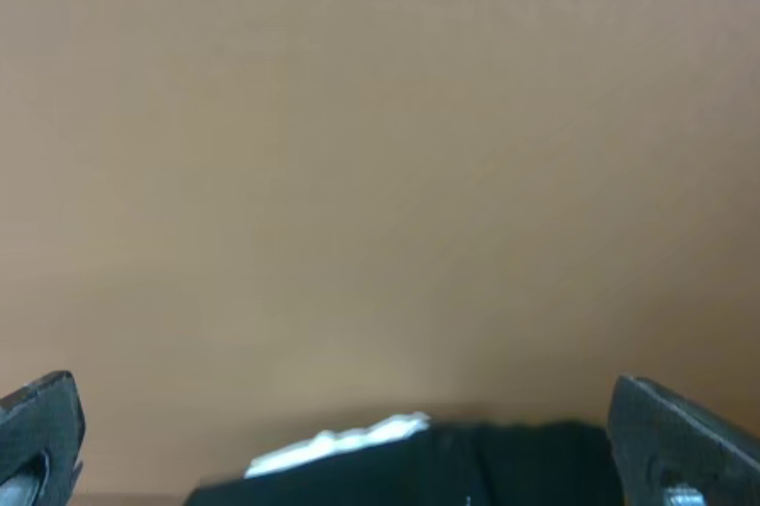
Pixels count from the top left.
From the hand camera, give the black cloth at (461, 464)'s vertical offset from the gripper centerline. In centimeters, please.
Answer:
19.2 cm down
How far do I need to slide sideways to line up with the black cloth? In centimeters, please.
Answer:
5.8 cm to the right
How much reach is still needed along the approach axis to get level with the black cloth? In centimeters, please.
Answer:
around 14.7 cm
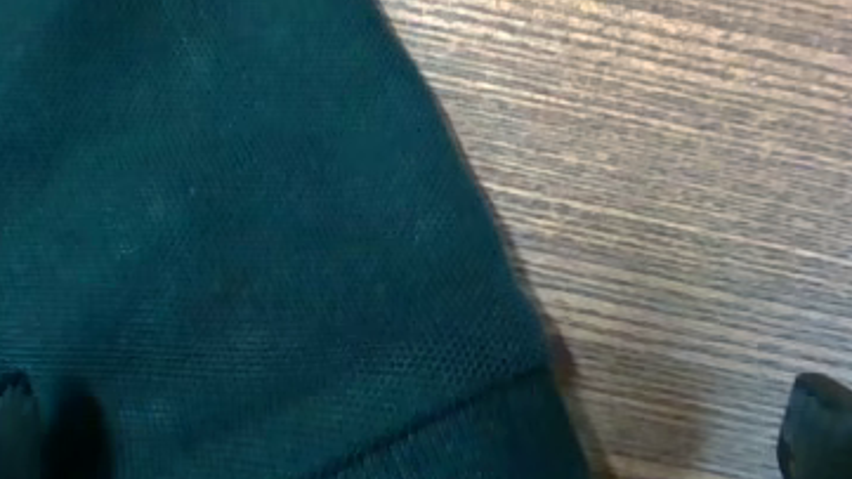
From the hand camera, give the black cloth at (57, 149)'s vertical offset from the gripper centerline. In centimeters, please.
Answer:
2.1 cm up
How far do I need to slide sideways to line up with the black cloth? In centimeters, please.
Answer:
5.3 cm to the left
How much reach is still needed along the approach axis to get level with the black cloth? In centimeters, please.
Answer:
around 3.2 cm
